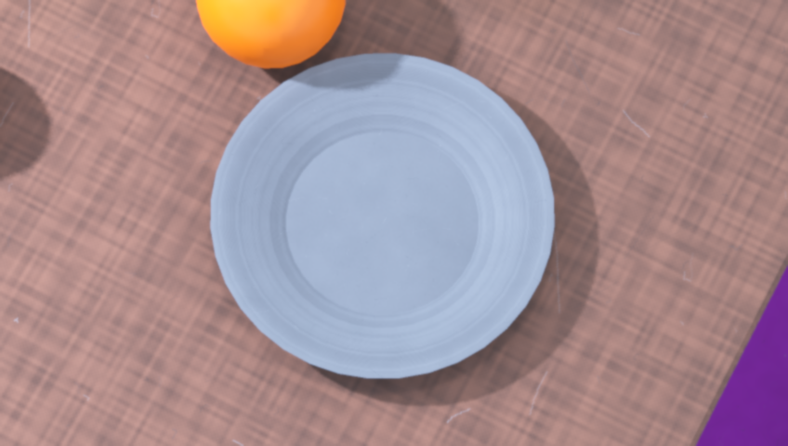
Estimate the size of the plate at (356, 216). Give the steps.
Physical size ≈ 17.3 cm
Edges: (211, 216), (553, 216)
Size in the image = 553 - 211 = 342 px
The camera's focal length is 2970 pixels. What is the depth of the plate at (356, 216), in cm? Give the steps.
Depth = focal length × physical size / size in the image = 2970 × 17.3 / 342 = 150.2 cm
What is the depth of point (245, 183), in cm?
150.9
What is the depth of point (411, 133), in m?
1.528
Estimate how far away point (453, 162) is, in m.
1.523
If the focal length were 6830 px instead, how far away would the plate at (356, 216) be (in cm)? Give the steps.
Depth = focal length × physical size / size in the image = 6830 × 17.3 / 342 = 345.5 cm
